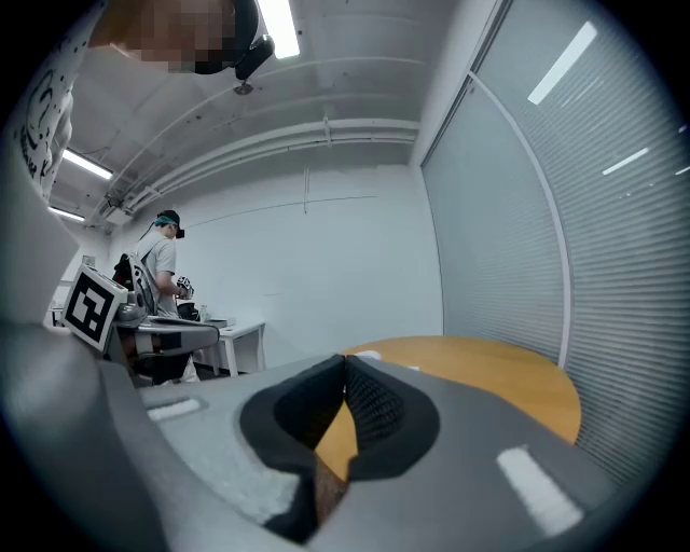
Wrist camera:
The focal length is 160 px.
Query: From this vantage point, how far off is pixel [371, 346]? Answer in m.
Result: 0.92 metres.
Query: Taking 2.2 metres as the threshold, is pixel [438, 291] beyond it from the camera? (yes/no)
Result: No.
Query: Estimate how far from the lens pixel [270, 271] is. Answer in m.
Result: 1.84 metres.
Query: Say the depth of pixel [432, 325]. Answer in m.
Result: 1.56 metres.
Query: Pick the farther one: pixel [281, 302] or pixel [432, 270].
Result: Pixel [281, 302].
